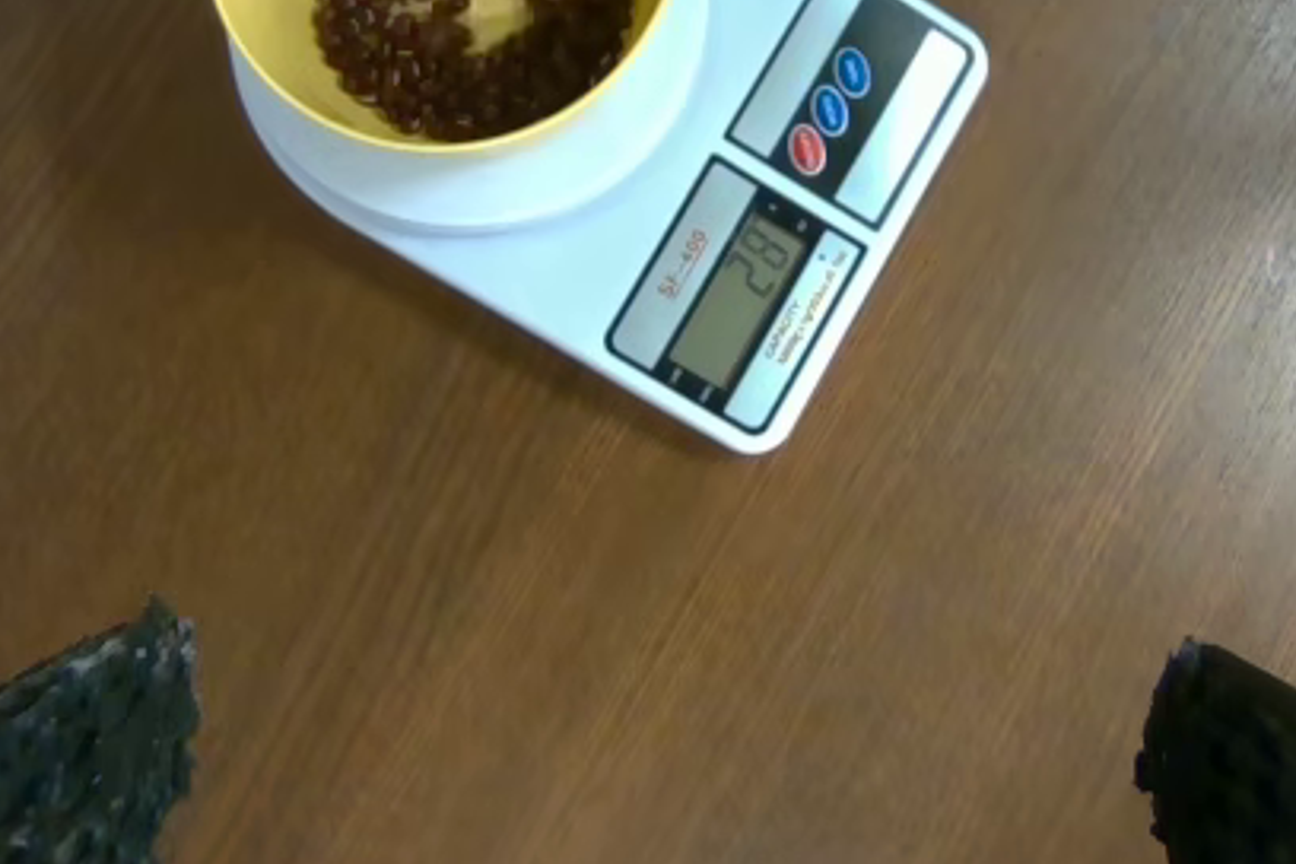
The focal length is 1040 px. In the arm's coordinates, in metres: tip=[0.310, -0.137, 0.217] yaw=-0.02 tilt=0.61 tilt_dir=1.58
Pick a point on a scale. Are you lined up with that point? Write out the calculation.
Scale: at (767, 230)
Spot straight below the gripper: (693, 544)
Offset right in the image: about 0.021 m
Offset up in the image: about 0.095 m
Image right, in the arm's axes = (cos(yaw), sin(yaw)) = (cos(-0.02), sin(-0.02)) = (1.000, -0.020)
Image up, in the arm's axes = (-sin(yaw), cos(yaw)) = (0.020, 1.000)
Move = offset right * image right + offset up * image up = 0.021 * (1.000, -0.020) + 0.095 * (0.020, 1.000) = (0.023, 0.095) m
Goal = tip + move = (0.310, -0.137) + (0.023, 0.095) = (0.333, -0.042) m
Length of the move = sqrt(0.023^2 + 0.095^2) = 0.098 m
Lined up (within 0.02 m)? 0.098 >= 0.02, so no
